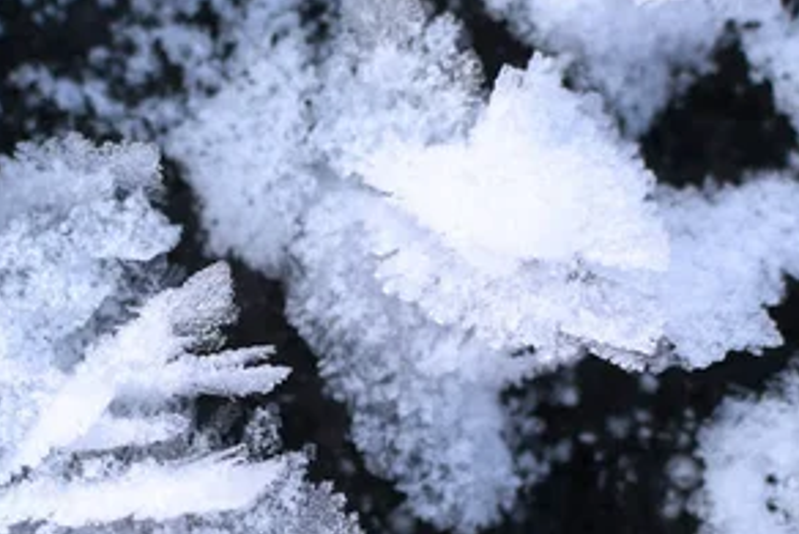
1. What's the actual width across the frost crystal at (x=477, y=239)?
My estimate is 0.030 meters.
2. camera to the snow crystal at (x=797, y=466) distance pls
Maybe 0.104 meters.
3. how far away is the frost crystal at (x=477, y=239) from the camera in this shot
0.099 meters, roughly.
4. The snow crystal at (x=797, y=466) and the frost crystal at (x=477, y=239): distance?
Around 0.020 meters.
